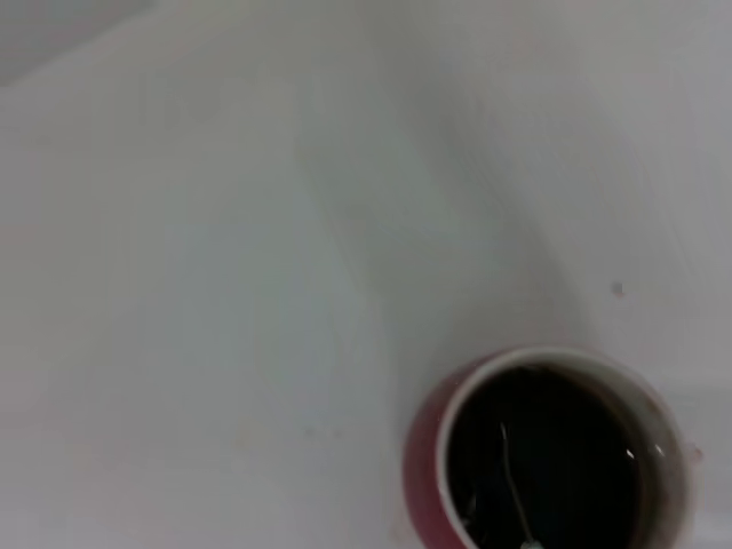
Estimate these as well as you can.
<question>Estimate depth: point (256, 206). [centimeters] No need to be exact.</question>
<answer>Looks like 32 centimeters.</answer>
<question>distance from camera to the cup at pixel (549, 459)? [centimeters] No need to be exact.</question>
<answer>It's roughly 27 centimeters from the lens.</answer>
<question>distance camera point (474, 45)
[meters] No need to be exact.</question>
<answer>0.35 meters from the camera.</answer>
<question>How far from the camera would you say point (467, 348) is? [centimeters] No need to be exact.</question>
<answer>I'd estimate 31 centimeters.</answer>
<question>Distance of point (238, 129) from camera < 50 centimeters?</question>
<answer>Yes</answer>
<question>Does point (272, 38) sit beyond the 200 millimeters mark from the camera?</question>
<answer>Yes</answer>
